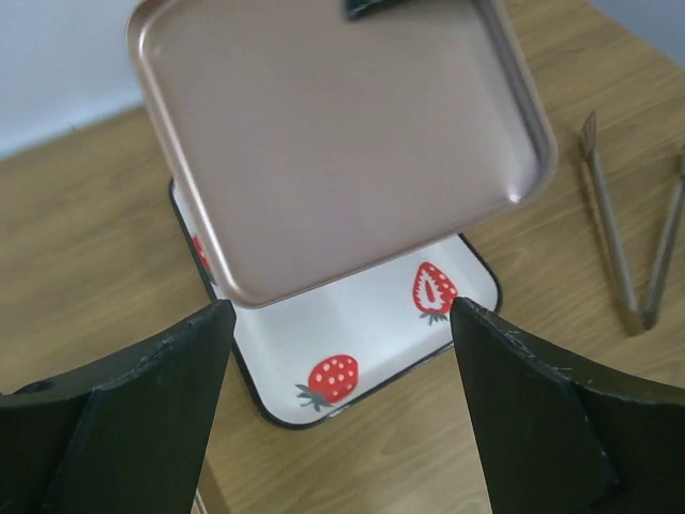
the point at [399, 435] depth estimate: 15 inches
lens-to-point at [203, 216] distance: 10 inches
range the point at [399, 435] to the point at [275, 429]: 4 inches
